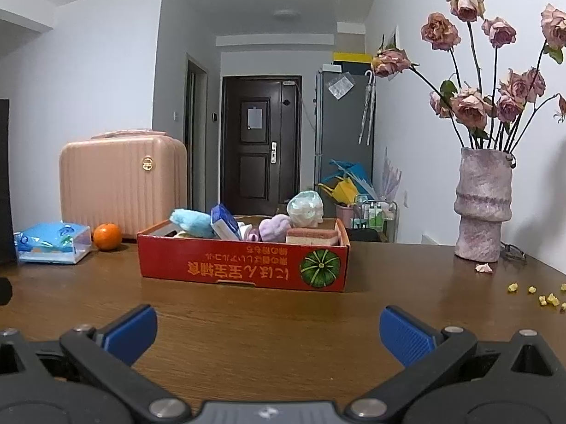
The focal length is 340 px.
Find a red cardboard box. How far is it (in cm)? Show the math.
Location: (182, 259)
Opposite edges: (138, 255), (348, 255)
Apparent size = 348 − 138 = 210 px
Physical size ≈ 32.3 cm
Depth = focal length × physical size ÷ apparent size = 340 × 32.3 ÷ 210 = 52.3 cm
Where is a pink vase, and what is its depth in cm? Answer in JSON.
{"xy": [485, 184], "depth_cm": 59.9}
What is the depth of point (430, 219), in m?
1.547
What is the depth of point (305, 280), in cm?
49.4
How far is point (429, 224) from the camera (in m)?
1.543
